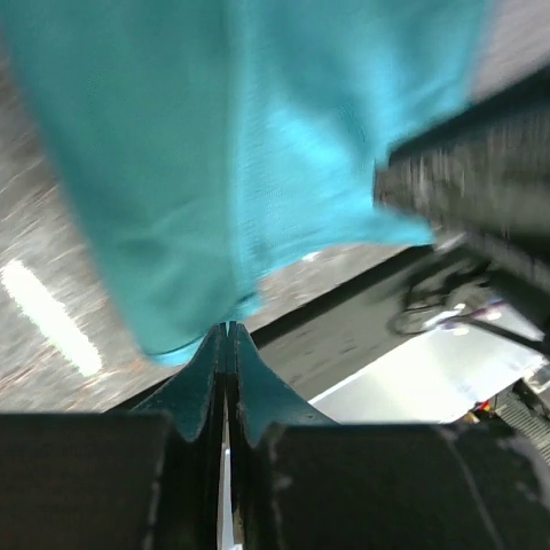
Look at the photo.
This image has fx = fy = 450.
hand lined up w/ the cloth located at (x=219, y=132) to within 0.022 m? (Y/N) N
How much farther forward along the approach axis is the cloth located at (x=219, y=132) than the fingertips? Approx. 2.5 in
